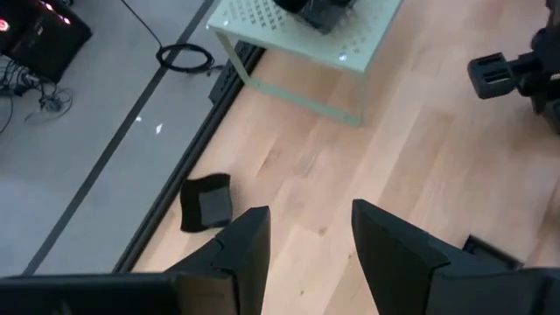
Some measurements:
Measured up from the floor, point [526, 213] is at 0.0 cm.
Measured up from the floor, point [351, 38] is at 15.2 cm.
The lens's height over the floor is 42.9 cm.
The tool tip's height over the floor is 32.0 cm.
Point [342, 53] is 15.2 cm above the floor.
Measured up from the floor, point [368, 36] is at 15.2 cm.
